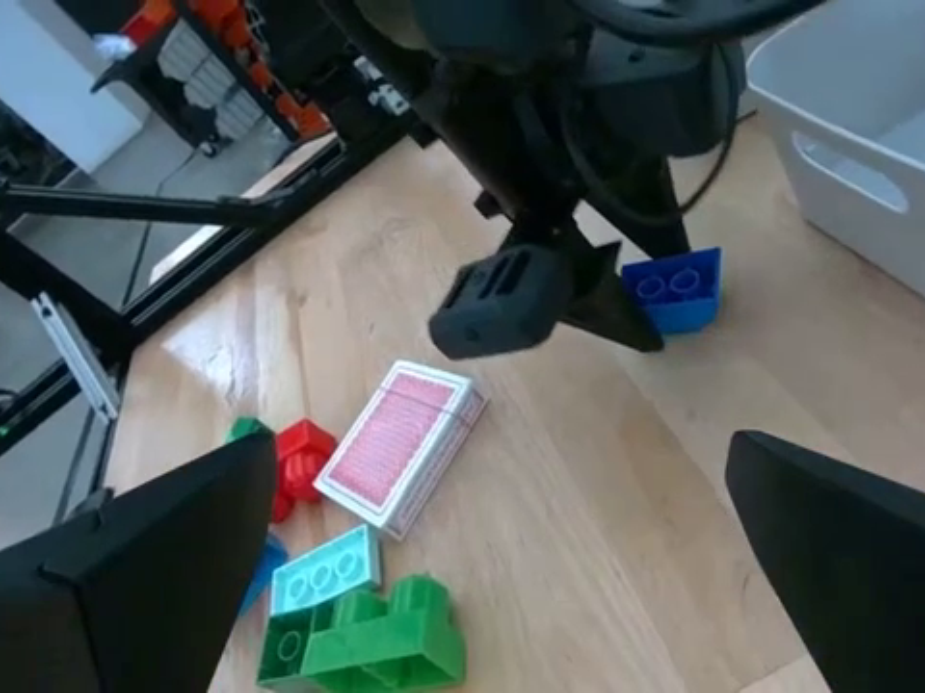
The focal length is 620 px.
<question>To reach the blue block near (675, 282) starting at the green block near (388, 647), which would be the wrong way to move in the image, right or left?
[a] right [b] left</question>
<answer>b</answer>
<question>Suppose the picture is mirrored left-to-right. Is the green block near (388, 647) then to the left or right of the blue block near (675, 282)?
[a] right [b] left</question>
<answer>a</answer>
